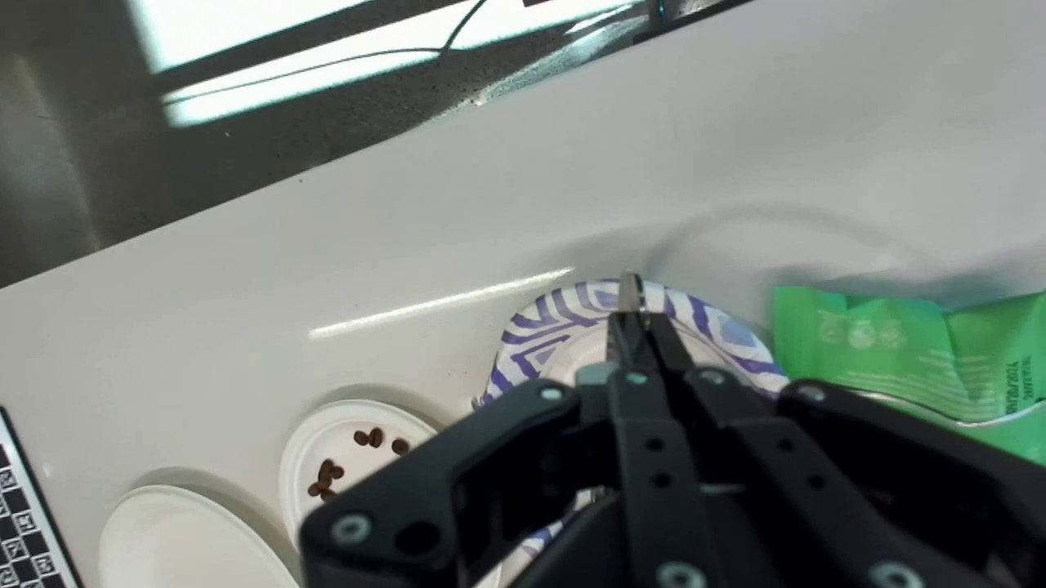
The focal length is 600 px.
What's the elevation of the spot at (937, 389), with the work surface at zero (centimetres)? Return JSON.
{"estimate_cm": 2.7}
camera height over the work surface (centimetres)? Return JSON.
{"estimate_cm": 26.5}
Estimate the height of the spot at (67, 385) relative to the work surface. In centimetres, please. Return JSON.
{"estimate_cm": 0.0}
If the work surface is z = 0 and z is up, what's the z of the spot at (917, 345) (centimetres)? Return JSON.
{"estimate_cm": 2.5}
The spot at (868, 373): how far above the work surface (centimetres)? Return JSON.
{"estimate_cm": 1.8}
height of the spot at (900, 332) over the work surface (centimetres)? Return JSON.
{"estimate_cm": 2.3}
